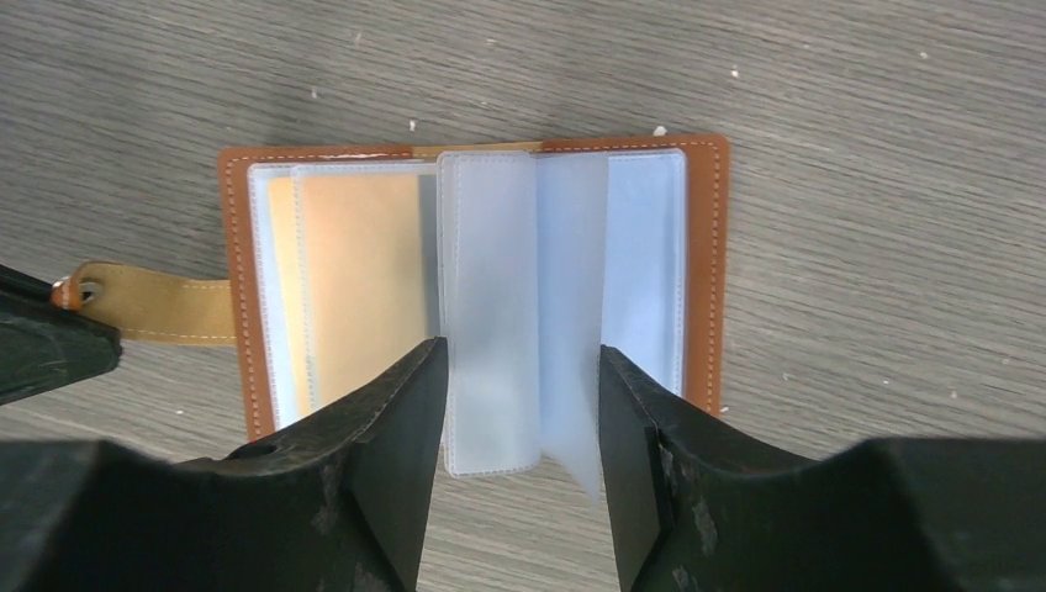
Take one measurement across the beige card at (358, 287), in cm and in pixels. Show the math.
Real size ~ 3.8 cm
Endpoints: (307, 291), (425, 282)
Apparent size = sqrt((425 - 307)**2 + (291 - 282)**2) = 118 px
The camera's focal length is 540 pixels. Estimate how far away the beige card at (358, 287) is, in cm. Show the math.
Distance = focal length * real size / apparent size = 540 * 3.8 / 118 = 17.4 cm
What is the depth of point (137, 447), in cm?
20.7
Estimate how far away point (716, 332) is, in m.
0.179
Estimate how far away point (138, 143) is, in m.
0.184
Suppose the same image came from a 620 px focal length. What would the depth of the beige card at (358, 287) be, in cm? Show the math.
Distance = focal length * real size / apparent size = 620 * 3.8 / 118 = 20.0 cm
